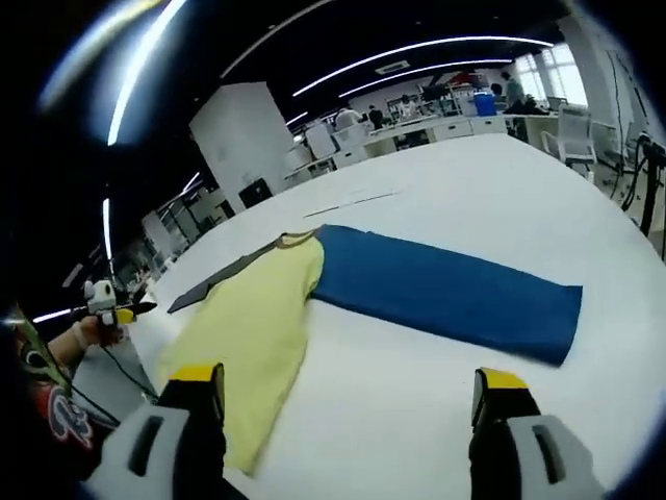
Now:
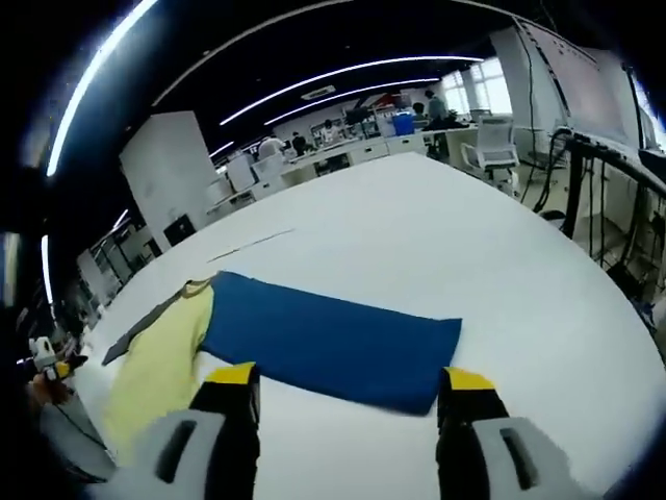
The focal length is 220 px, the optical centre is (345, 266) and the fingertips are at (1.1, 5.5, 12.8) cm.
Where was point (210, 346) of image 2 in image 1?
[325, 293]
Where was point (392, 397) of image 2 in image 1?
[526, 346]
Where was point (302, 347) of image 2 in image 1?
[435, 296]
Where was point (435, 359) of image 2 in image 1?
[563, 319]
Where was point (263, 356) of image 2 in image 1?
[390, 304]
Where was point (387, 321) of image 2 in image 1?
[515, 279]
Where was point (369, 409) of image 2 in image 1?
[502, 355]
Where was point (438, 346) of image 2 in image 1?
[564, 308]
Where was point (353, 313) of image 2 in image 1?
[481, 268]
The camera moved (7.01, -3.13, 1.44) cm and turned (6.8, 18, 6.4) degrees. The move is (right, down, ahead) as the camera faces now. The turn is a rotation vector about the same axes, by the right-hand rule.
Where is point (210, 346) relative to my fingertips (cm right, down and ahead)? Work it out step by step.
In image 1: (325, 293)
Lens distortion: too large to triangulate
Estimated depth ≈ 23.8 cm
Right of the camera ≈ -17.9 cm
Down from the camera ≈ 10.6 cm
Offset = (right, down, depth) - fingertips = (-17.9, 10.6, 23.8) - (1.1, 5.5, 12.8) = (-19.0, 5.1, 11.0) cm
Between the fingers? no
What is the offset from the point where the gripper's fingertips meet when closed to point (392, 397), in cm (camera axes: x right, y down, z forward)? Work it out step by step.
In image 1: (526, 346)
Lens distortion: too large to triangulate
Estimated depth ≈ 13.5 cm
Right of the camera ≈ 3.4 cm
Down from the camera ≈ 9.4 cm
Offset = (right, down, depth) - fingertips = (3.4, 9.4, 13.5) - (1.1, 5.5, 12.8) = (2.3, 3.9, 0.7) cm
Between the fingers? no
